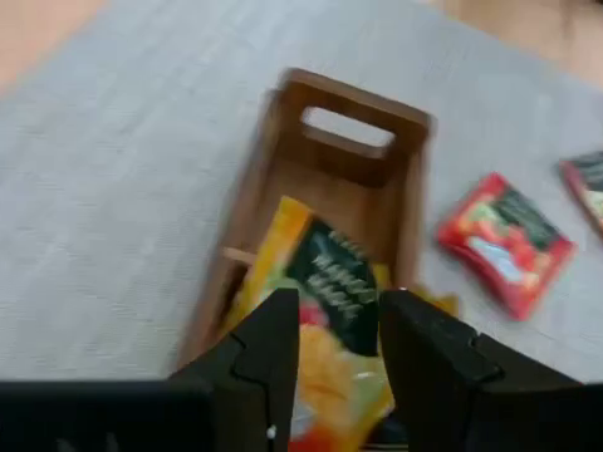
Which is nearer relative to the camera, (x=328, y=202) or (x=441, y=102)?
(x=328, y=202)

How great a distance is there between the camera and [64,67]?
0.727ft

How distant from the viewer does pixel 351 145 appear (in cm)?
20.3

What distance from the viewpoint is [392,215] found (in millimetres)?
185

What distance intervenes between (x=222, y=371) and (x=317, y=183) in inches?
6.31

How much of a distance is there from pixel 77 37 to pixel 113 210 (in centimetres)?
11.6

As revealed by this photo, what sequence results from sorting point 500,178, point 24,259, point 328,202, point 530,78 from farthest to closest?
point 530,78 > point 500,178 > point 328,202 > point 24,259

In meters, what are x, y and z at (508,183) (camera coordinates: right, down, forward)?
(0.131, -0.027, 0.257)

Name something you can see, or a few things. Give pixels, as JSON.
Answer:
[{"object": "orange-yellow sachet", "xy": [328, 283]}]

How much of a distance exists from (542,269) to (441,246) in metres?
0.062

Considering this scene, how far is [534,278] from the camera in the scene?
0.746 feet

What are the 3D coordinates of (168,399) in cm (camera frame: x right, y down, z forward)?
(-1.1, 1.5, 3.5)

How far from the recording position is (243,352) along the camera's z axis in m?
0.067

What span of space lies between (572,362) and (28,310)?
265 millimetres

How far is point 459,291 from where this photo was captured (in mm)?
218

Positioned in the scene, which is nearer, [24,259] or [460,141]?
[24,259]

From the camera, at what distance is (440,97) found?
0.283m

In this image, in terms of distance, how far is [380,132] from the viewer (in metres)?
0.253
